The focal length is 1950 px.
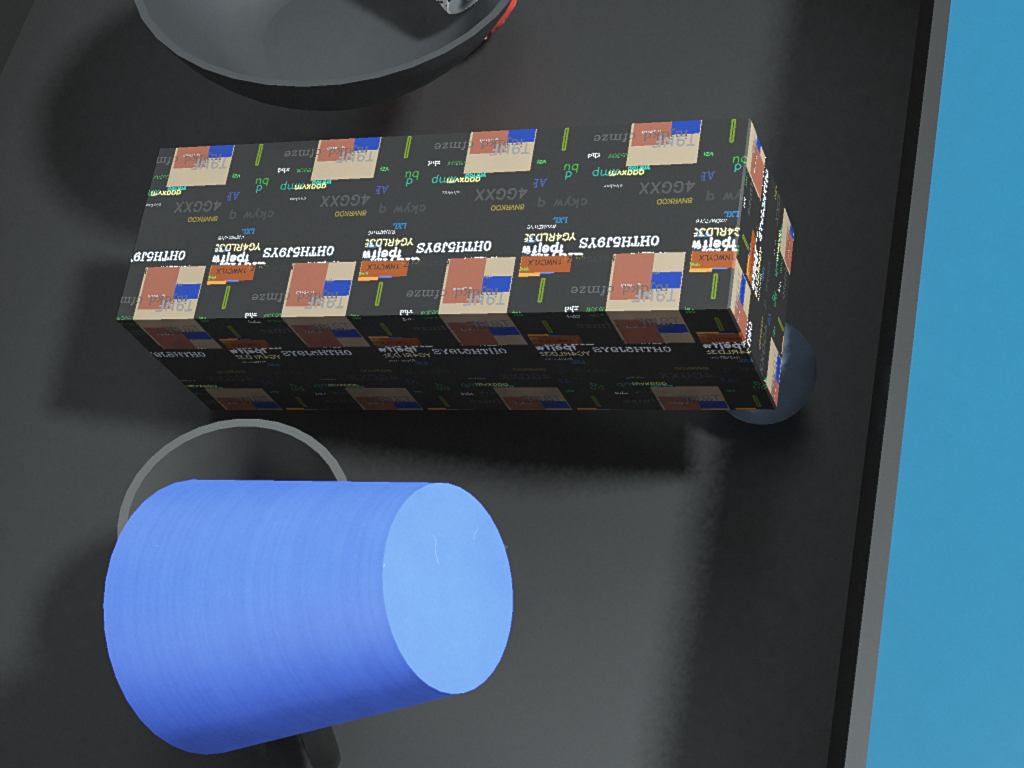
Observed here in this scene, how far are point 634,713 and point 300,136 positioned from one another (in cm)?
29.6

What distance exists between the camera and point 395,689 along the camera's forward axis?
0.512m

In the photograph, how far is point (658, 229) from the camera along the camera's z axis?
0.630 m

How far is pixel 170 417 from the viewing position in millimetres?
748

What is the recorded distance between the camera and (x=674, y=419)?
737mm

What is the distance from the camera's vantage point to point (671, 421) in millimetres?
736

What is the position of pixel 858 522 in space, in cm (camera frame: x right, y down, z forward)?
(12.3, 4.9, 69.1)

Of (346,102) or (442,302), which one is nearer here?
(442,302)

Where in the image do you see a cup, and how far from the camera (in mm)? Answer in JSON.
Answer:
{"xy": [301, 605], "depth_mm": 511}

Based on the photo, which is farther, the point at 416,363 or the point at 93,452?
the point at 93,452

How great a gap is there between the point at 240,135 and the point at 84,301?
0.334 feet

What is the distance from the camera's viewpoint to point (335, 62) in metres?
0.753

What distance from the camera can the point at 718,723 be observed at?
0.668 meters

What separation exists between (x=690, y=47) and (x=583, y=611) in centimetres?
27.4

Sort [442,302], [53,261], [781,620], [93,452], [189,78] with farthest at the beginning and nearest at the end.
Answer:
[189,78]
[53,261]
[93,452]
[781,620]
[442,302]

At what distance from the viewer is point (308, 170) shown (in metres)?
0.687

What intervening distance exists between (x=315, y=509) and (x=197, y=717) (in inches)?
2.76

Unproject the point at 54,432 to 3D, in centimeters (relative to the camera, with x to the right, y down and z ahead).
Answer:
(-17.5, 1.9, 74.6)
